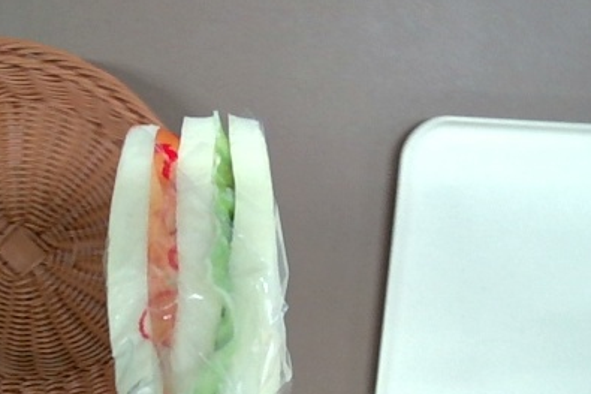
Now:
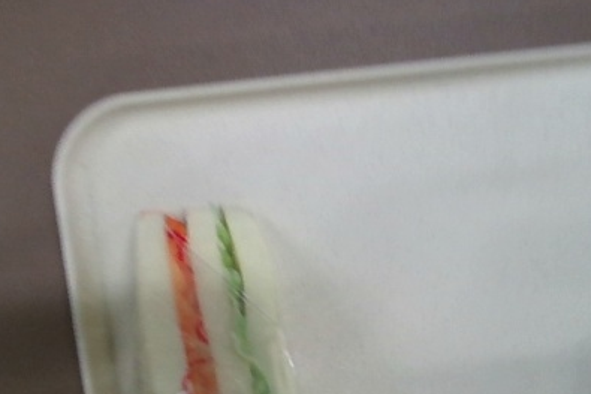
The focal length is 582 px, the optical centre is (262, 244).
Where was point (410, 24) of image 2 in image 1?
out of view
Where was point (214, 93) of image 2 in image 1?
[492, 123]
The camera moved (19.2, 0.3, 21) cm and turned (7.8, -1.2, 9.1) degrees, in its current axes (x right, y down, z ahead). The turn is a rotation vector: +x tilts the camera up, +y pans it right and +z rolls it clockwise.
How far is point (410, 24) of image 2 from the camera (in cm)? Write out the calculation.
In image 1: out of view, so can't triangulate
Depth by eye ≈ 24.3 cm
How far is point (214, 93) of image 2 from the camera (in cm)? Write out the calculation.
In image 1: (492, 123)
Lens distortion: small
Without the rotation = (492, 123) rotated by (-7.8, 1.2, -9.1) degrees = (485, 168)
Disparity in x = 485 − 214 = 271 px
Pixels from centre = 485 − 262 = 223 px
Depth = (focal length × move right − pixels from centre × move ahead) / disparity = (582 × 19.2 − 223 × 21) / 271 = (11174.4 − 4683) / 271 = 6491.4 / 271 = 24.0 cm
